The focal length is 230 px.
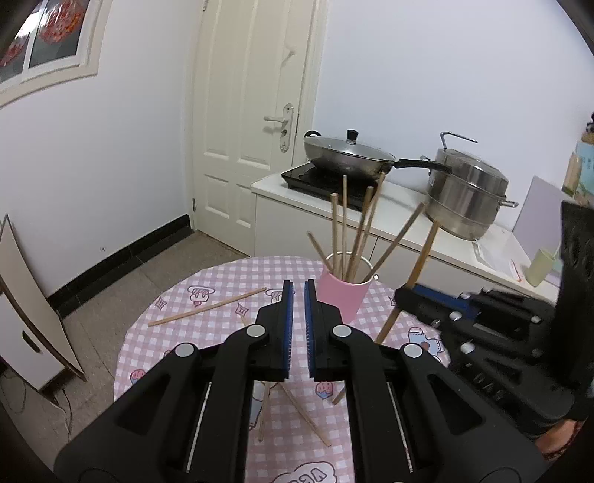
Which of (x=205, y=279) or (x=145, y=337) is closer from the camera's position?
(x=145, y=337)

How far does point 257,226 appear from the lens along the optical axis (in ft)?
2.468

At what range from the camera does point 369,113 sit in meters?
0.890

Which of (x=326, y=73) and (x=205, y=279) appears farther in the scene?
(x=326, y=73)

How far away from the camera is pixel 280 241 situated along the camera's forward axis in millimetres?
732

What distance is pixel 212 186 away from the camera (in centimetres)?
152.9

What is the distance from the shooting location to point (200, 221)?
1768mm

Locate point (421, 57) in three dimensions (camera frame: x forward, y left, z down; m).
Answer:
(0.658, -0.519, -0.732)

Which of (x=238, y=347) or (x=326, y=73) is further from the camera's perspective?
(x=326, y=73)

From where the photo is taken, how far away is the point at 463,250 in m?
0.536

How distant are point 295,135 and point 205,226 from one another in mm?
1102

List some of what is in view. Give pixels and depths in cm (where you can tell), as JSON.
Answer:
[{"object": "lidded wok", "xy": [345, 155], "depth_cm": 63.4}, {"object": "pink cup", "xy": [343, 296], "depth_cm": 33.4}, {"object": "pink checked cloth", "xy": [185, 334], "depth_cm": 31.5}, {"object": "steel steamer pot", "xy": [464, 200], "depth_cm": 54.0}, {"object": "white door", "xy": [253, 111], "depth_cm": 113.2}, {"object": "white counter", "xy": [408, 230]}]

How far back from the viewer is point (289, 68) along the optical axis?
0.933 m

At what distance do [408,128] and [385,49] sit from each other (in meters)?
0.384

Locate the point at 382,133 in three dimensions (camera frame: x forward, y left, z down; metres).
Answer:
(0.908, -0.371, -0.427)

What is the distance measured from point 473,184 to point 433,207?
166mm

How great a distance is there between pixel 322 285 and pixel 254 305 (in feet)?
0.436

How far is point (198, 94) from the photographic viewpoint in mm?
1237
